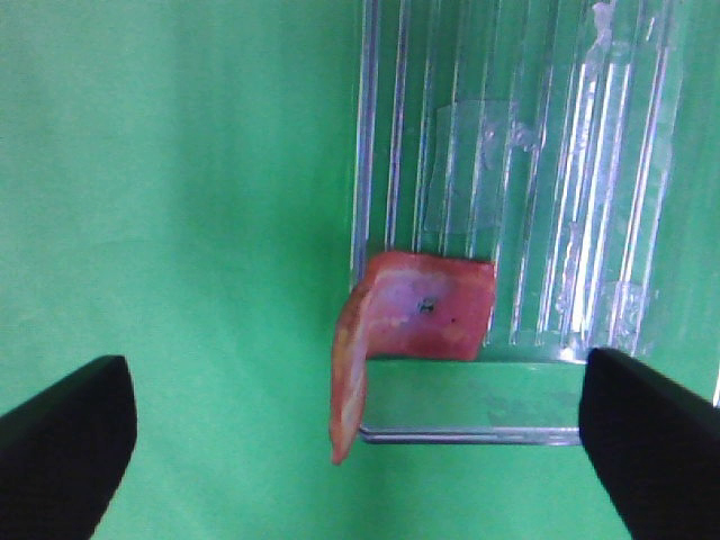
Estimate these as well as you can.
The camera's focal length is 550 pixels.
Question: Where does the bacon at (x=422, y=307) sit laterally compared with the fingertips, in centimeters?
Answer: Around 2.8cm right.

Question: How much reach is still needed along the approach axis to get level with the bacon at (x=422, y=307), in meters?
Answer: 0.101m or so.

